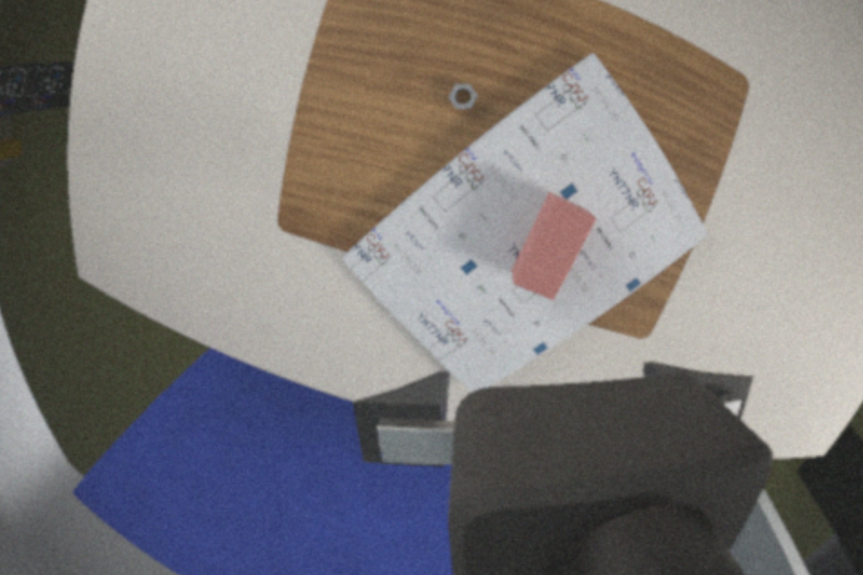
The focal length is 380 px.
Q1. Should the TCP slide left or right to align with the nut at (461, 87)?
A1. From what I can see, left.

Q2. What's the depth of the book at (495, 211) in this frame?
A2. 9.8 inches from the camera.

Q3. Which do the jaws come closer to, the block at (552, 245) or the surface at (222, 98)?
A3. closer: the block at (552, 245)

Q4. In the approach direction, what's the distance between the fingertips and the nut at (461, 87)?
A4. The nut at (461, 87) is 3.5 inches ahead.

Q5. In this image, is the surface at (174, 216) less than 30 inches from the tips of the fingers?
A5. yes

